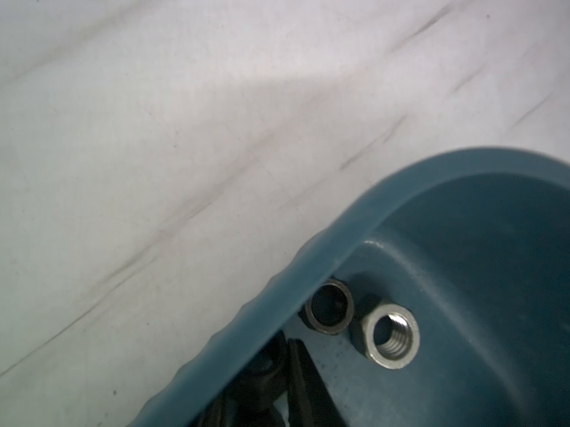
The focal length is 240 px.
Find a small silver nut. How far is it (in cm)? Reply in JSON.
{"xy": [393, 353], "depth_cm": 9.9}
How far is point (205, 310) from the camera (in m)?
0.103
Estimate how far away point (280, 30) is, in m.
0.117
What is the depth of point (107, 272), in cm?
10.0
